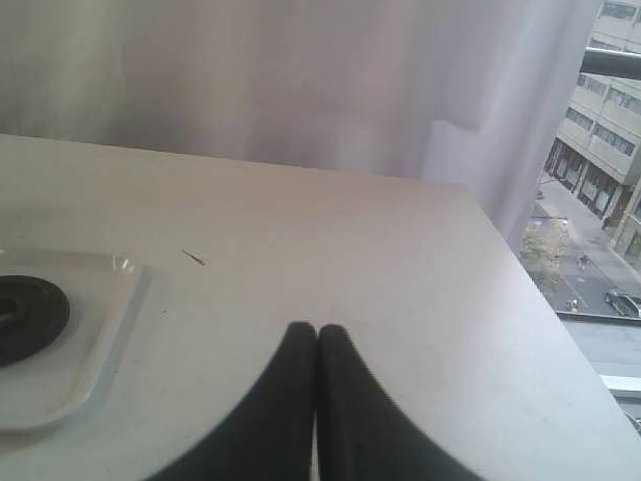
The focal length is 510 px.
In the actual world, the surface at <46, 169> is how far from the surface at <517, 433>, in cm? Best guess: 62.7 cm.
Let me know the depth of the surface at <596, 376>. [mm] I'd estimate 432 mm.
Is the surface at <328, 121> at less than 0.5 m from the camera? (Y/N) N.
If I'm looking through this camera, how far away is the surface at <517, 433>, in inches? The surface at <517, 433> sits about 14.5 in away.
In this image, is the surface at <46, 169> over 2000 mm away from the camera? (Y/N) N.
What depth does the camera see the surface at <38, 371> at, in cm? 36.4 cm from the camera.
